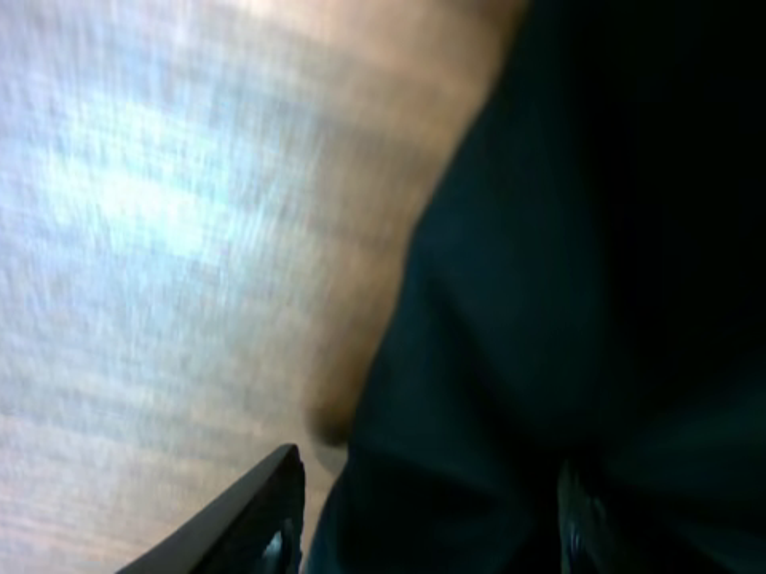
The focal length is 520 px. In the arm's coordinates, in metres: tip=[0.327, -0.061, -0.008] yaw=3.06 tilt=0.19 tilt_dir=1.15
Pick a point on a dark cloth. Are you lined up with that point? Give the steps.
Dark cloth: pixel (664, 332)
Going straight down, the gripper lands at: (430, 459)
Gap right in the image: about 0.035 m
Gap up in the image: about 0.033 m
Image right, in the arm's axes = (cos(yaw), sin(yaw)) = (cos(3.06), sin(3.06)) = (-0.997, 0.082)
Image up, in the arm's axes = (-sin(yaw), cos(yaw)) = (-0.082, -0.997)
Move = gap right * image right + gap up * image up = 0.035 * (-0.997, 0.082) + 0.033 * (-0.082, -0.997) = (-0.038, -0.030) m
Target = tip + move = (0.327, -0.061) + (-0.038, -0.030) = (0.289, -0.091) m
Distance to move = sqrt((-0.038)^2 + (-0.030)^2) = 0.048 m
Lined up (within 0.02 m)? 0.048 >= 0.02, so no
